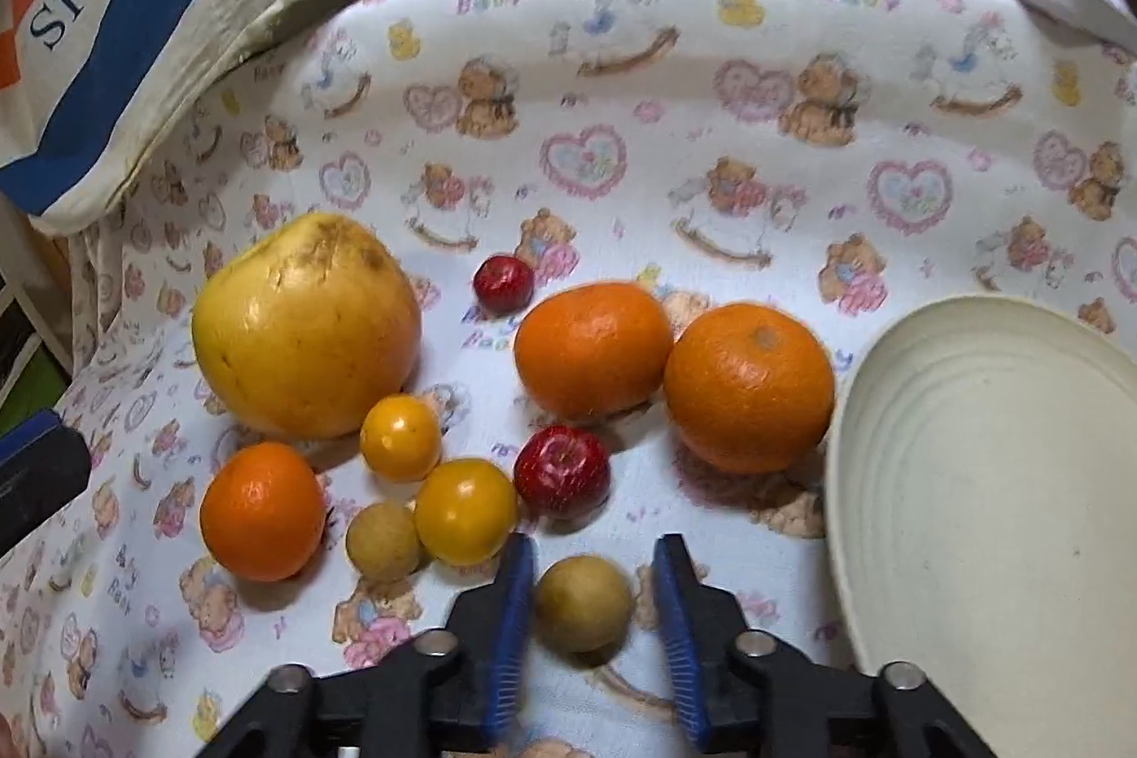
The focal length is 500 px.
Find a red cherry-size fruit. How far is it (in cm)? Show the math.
Position in the image: (563, 471)
Edge pixels: (515, 465), (610, 477)
Size in pixels = √((610 - 515)² + (477 - 465)²) = 96 px
Real size ≈ 2.7 cm
Depth = focal length × real size / size in pixels = 500 × 2.7 / 96 = 14.1 cm
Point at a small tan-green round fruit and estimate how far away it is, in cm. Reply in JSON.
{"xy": [582, 595], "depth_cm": 10.6}
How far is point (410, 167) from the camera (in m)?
0.205
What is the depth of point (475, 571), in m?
0.137
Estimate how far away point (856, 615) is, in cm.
9.3
